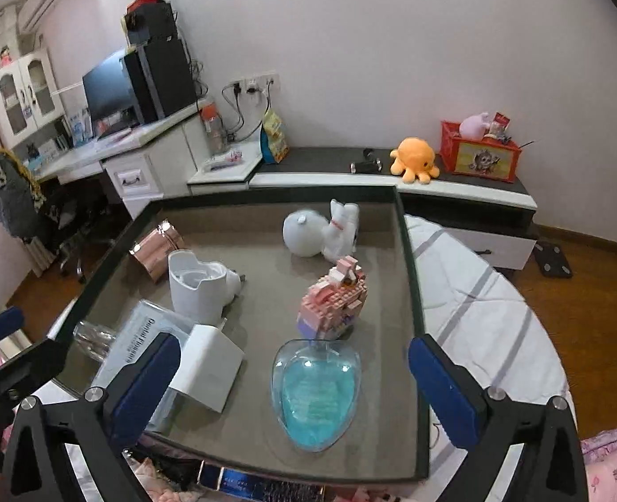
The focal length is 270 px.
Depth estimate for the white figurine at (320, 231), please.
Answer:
23.5 cm
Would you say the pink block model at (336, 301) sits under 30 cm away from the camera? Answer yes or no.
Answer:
Yes
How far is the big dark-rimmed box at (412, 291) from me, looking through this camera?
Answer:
16.6 cm
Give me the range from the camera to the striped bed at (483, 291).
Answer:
20.6 cm
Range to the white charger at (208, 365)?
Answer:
15.3 cm
